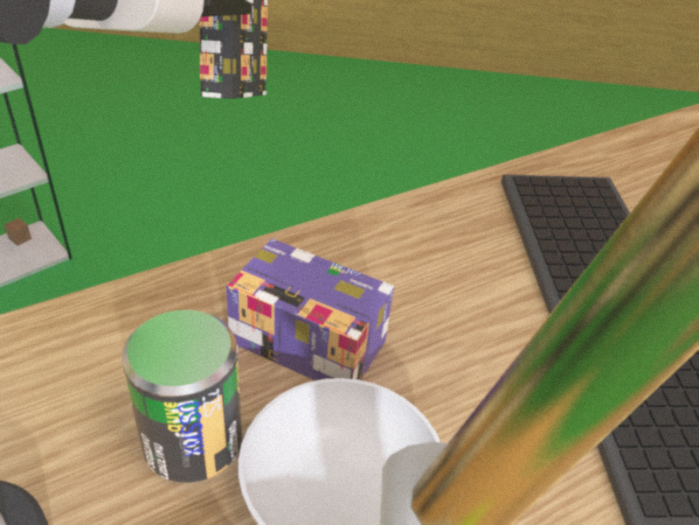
Where along the depth axis is the can at (184, 394), counting from the camera? Answer in centimeters. Just the number.
43.3
whats closer to the camera the bowl at (326, 452) or the point at (601, 341)
point at (601, 341)
Need depth of the box at (308, 312) from the camera. Answer in centimeters. Just the number.
54.3
Less than 200 centimeters from the camera: is that where the point at (257, 0) is?
Yes.
From the camera's point of view, is the point at (170, 101) more than 500 centimeters away?
No.
Q: distance between the can at (184, 394) and the bowl at (326, 452)? Answer in centimeters. Just the number.
14.1
How far is the point at (108, 253) away from the point at (564, 344)? Answer in centimeters. Just the number.
183.7
Estimate the distance from the camera to the point at (108, 253). Answer in centimeters. Just the number.
190.7
